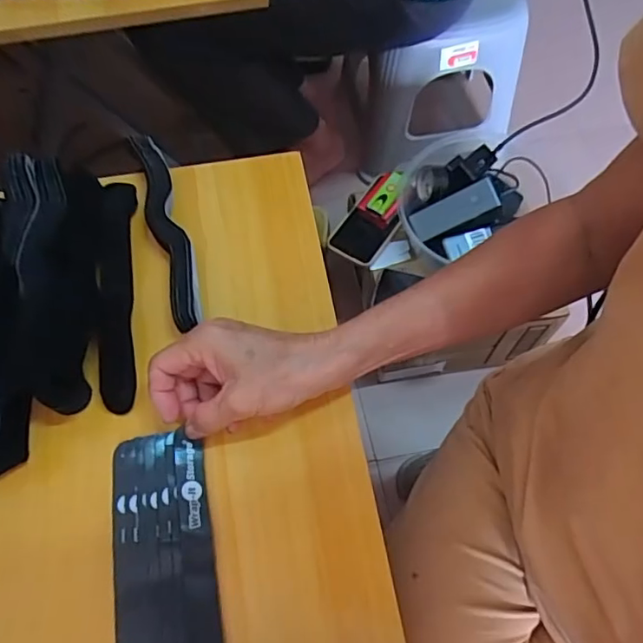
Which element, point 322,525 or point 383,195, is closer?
point 322,525

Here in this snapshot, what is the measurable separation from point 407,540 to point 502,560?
0.230 feet

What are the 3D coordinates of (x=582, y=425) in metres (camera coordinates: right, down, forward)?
(0.143, 0.057, 0.289)

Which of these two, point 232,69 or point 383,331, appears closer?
point 383,331

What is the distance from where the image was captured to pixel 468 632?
1.154 ft

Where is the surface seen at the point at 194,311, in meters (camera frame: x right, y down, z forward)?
(-0.092, -0.007, 0.391)

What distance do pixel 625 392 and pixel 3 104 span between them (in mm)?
1408

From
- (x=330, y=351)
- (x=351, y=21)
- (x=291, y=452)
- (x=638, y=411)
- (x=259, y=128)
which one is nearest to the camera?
(x=638, y=411)

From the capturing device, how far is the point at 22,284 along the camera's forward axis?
1.207 ft

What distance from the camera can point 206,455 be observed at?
363 millimetres

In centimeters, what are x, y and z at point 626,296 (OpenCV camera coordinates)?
(14.5, -1.2, 25.4)

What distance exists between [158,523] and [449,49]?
0.847m

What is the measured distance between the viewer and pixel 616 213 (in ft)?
1.019

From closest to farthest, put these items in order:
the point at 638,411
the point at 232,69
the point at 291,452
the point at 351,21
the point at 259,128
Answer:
the point at 638,411 → the point at 291,452 → the point at 351,21 → the point at 232,69 → the point at 259,128

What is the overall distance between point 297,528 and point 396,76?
798 millimetres

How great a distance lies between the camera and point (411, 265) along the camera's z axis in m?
0.818

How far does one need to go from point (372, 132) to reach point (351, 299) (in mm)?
392

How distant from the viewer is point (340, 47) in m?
0.811

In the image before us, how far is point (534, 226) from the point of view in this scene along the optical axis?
0.358 meters

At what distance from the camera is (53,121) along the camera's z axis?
3.928 feet

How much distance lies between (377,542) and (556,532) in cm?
11.3

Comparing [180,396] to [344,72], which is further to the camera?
[344,72]

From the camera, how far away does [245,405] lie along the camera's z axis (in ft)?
1.057
